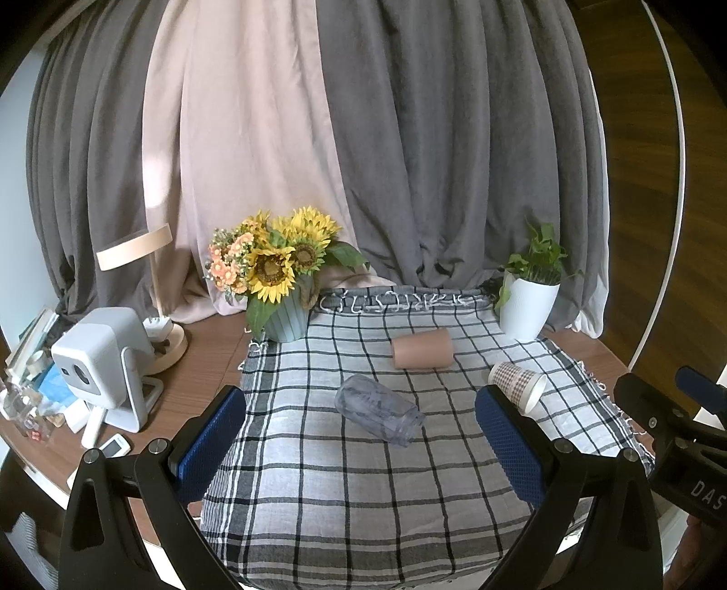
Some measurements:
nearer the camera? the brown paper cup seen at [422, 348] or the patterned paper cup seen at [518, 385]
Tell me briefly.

Looks like the patterned paper cup.

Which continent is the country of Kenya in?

Kenya is in Africa.

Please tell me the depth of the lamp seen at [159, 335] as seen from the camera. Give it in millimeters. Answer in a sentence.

It's 518 mm away.

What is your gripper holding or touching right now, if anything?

Nothing at all

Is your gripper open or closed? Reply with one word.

Open

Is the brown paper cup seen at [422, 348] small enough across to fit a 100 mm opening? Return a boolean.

true

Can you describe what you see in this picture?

A table with a black and white checked cloth holds some cups lying on their sides, a vase of sunflowers, a potted plant, a lamp and a white device, with grey and pale pink curtains behind.

